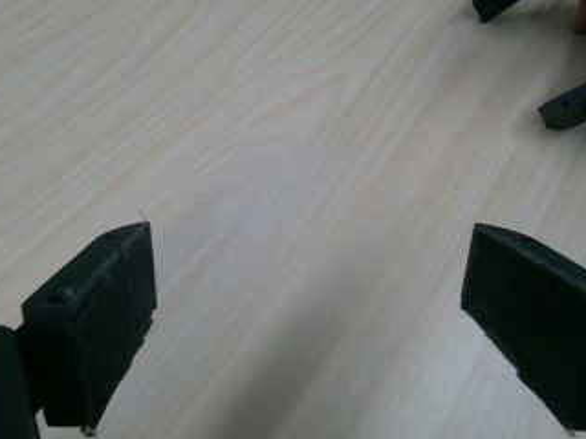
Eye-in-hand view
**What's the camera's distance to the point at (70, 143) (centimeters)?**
20.8 centimeters or so.

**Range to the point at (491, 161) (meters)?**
The camera is 0.217 meters from the point at (491, 161).

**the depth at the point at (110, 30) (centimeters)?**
25.3 centimeters, roughly.

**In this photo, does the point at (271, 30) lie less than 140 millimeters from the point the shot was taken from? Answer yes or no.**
No.

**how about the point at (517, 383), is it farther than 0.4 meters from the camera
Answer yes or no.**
No.

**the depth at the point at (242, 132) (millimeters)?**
That's 217 millimeters.

